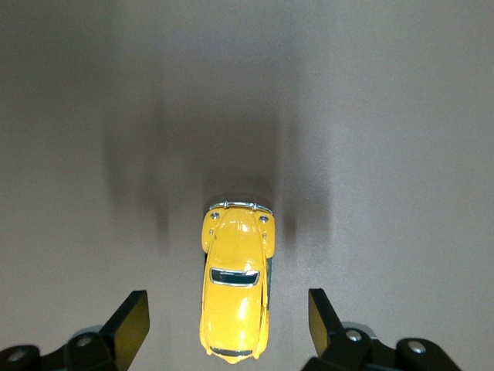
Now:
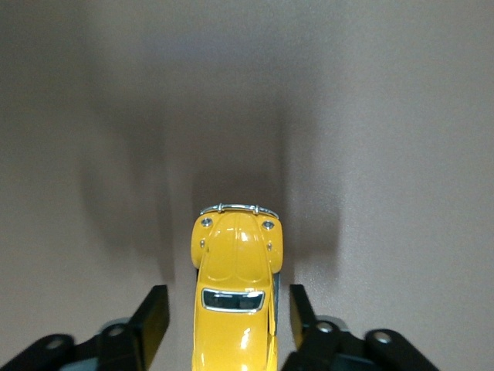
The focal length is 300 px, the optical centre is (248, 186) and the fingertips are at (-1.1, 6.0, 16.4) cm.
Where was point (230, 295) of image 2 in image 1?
[232, 273]
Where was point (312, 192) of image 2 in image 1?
[304, 189]
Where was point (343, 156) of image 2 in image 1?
[332, 160]
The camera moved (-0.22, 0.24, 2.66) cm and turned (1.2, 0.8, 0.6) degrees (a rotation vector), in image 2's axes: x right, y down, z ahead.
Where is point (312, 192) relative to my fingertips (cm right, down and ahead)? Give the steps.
Match in image 1: (304, 189)
Lens distortion: small
Corrected for the turn = (304, 189) rotated by (-1.2, -0.8, -0.6) degrees = (300, 195)
Parallax in x = 300 - 312 = -12 px
Pixels from centre = 300 - 248 = 52 px
Depth = (focal length · move right - pixels from centre · move ahead) / parallax = (300 · (-0.22) - 52 · 2.66) / (-12) = (-66 - 138.32) / (-12) = -204.32 / (-12) = 17.0 cm
Right of the camera = (x - centre x) · depth / focal length = (312 - 248) · 17.0 / 300 = 3.6 cm
Down from the camera = (y - centre y) · depth / focal length = (192 - 186) · 17.0 / 300 = 0.3 cm
From the fingertips = (right, down, depth) - fingertips = (3.6, 0.3, 17.0) - (-1.1, 6.0, 16.4) = (4.7, -5.7, 0.6) cm
If I closed now, would that point be between the fingertips? no
